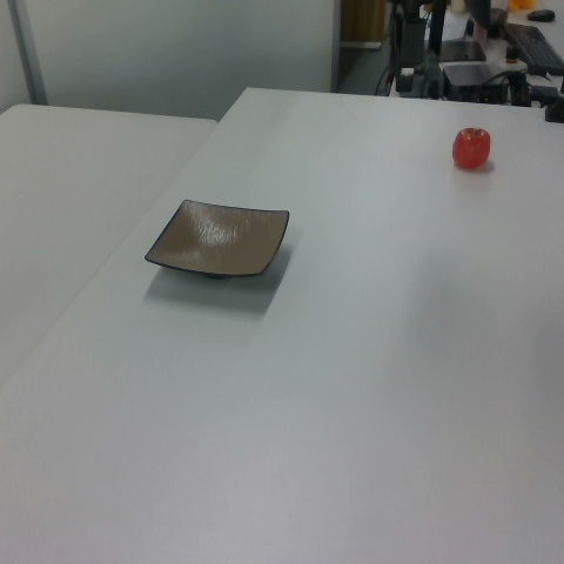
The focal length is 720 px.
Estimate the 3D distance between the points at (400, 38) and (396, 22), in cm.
2.3
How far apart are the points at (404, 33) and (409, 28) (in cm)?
0.8
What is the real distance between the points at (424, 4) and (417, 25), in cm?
4.1
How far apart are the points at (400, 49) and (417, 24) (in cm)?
4.8
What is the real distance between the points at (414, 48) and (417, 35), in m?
0.035
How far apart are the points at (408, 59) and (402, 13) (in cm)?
6.9
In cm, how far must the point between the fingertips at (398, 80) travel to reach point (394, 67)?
4.4
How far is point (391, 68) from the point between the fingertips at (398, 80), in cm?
4.4
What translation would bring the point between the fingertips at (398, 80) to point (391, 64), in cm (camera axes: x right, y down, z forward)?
-0.3, -3.4, 3.0
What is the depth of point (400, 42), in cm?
99.6
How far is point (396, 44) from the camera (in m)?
0.996
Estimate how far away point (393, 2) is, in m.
0.979
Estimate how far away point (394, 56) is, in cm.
108.8
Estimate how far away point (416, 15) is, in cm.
97.5
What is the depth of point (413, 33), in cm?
95.8
